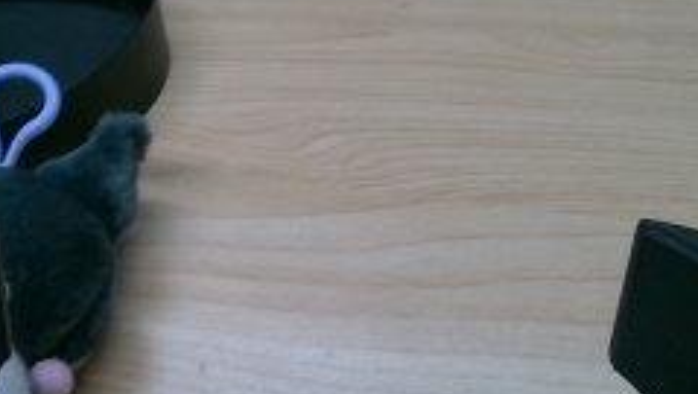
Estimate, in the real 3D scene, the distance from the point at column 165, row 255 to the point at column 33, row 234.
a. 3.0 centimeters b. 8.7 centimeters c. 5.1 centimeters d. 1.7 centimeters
c
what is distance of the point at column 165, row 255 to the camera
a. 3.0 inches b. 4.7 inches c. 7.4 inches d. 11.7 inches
c
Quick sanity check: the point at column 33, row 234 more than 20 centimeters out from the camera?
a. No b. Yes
a
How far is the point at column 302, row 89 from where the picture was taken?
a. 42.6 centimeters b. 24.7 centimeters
b
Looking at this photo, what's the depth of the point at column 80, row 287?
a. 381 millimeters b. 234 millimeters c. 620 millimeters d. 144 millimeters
d
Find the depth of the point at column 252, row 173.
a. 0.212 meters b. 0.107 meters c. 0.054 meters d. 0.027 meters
a
